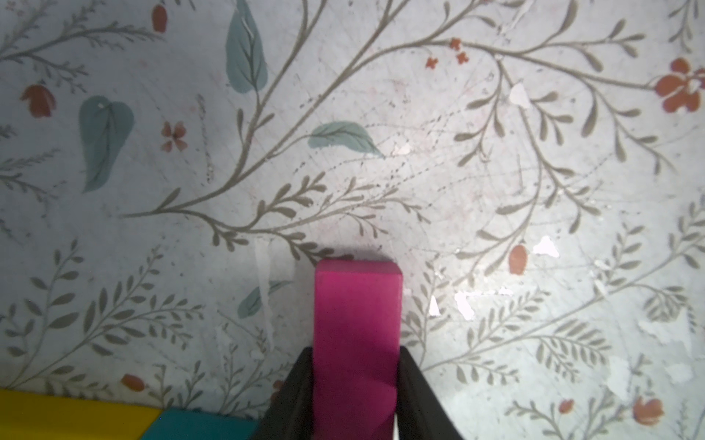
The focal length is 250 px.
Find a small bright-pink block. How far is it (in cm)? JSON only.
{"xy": [358, 288], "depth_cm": 7.9}
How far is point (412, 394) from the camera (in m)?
0.070
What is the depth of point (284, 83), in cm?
8.8
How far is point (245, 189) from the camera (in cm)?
9.1
